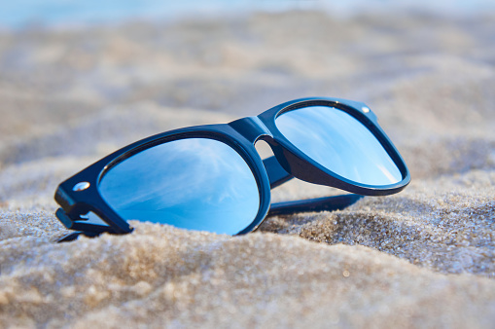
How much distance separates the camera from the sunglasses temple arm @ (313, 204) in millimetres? 255
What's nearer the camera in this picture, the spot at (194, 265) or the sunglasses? spot at (194, 265)
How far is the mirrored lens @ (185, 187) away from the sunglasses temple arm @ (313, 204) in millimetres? 60
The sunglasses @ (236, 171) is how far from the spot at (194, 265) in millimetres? 44
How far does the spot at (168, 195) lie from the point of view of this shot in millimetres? 214
